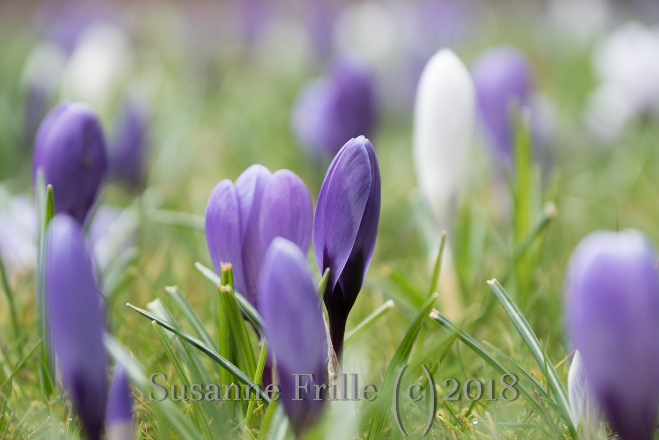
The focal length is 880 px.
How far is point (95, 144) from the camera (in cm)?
26.5
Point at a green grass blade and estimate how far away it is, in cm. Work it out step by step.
Pixel: (201, 347)
Edges: (127, 302), (269, 399)
Span in pixels = sqrt((269 - 127)**2 + (399 - 302)**2) = 172 px
Actual span ~ 4.2 cm
Depth = focal length * actual span / span in pixels = 880 * 4.2 / 172 = 21.5 cm
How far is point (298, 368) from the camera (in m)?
0.197
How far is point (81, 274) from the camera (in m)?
0.189
